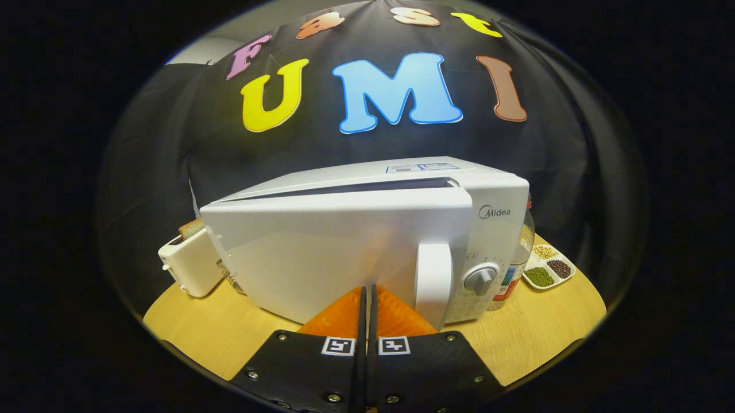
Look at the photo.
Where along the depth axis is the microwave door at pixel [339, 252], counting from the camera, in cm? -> approx. 13.1 cm
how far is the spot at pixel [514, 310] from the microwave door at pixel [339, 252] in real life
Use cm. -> approx. 31.0 cm
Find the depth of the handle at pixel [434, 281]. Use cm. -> approx. 9.9 cm
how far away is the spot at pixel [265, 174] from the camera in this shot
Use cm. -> approx. 57.4 cm
